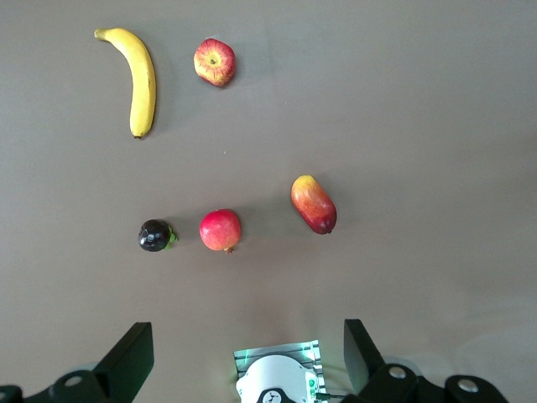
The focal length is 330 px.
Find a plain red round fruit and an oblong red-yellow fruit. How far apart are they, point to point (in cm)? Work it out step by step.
Plain red round fruit: at (221, 226), depth: about 59.9 cm
Oblong red-yellow fruit: at (312, 201), depth: about 60.1 cm
Offset across the image: about 17.4 cm
Depth offset = 60.1 - 59.9 = 0.2 cm
Straight-line distance = sqrt(offset across the image^2 + depth offset^2) = sqrt(17.4^2 + 0.2^2) = 17.4 cm
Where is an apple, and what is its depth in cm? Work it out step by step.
Pixel: (213, 56)
Edges: (195, 52), (234, 71)
Size in pixels = sqrt((234 - 195)^2 + (71 - 52)^2) = 43 px
True size: about 6.9 cm
Depth = focal length * true size / size in pixels = 330 * 6.9 / 43 = 53.0 cm
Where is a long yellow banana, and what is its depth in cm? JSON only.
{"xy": [122, 38], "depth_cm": 54.5}
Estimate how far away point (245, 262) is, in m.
0.685
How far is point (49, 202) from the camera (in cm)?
64.9
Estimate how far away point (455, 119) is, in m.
0.608
